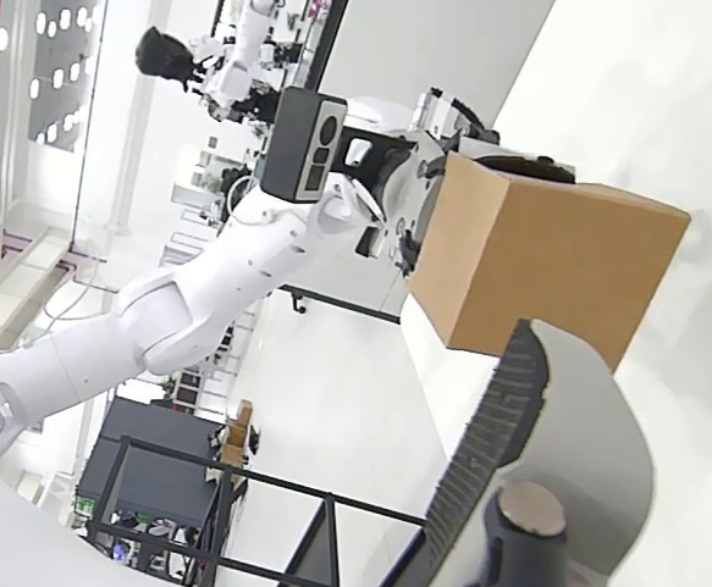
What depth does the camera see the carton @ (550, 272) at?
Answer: About 27.8 cm
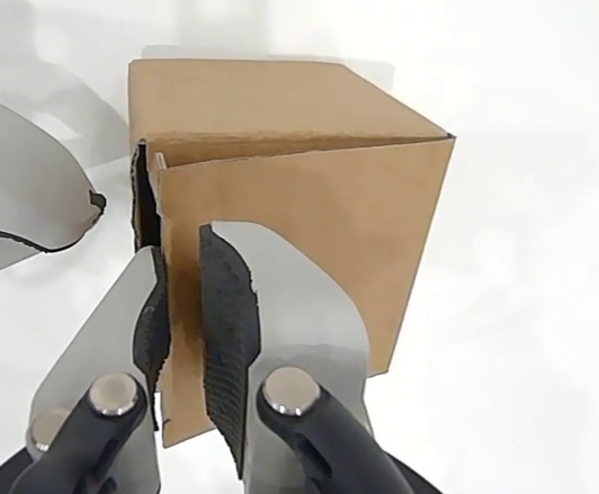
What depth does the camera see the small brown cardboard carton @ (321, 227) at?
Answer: About 13.5 cm
